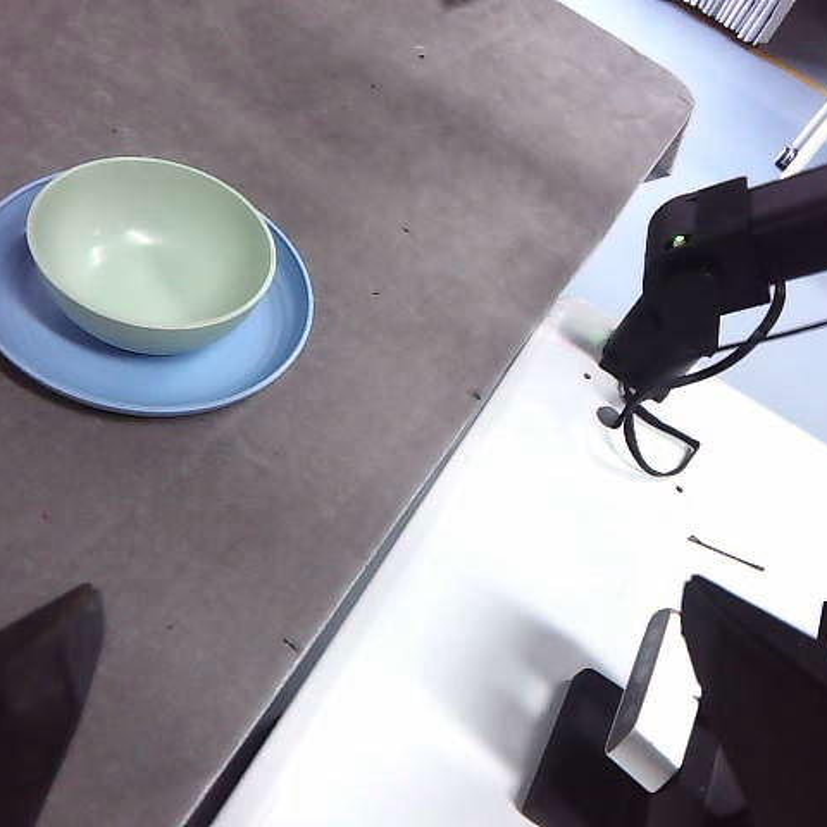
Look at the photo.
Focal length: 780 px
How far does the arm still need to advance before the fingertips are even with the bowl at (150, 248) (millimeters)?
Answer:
409
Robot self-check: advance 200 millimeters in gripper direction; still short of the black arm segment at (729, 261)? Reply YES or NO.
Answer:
YES.
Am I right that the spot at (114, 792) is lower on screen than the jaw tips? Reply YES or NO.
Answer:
YES.
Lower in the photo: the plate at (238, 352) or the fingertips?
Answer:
The fingertips.
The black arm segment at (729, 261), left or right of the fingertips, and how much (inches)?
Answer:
right: 7.8
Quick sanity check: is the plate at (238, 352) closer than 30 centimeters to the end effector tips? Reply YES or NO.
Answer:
NO.
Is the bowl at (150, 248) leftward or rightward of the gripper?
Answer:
left
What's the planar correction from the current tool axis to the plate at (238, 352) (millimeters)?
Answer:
left: 99; down: 64
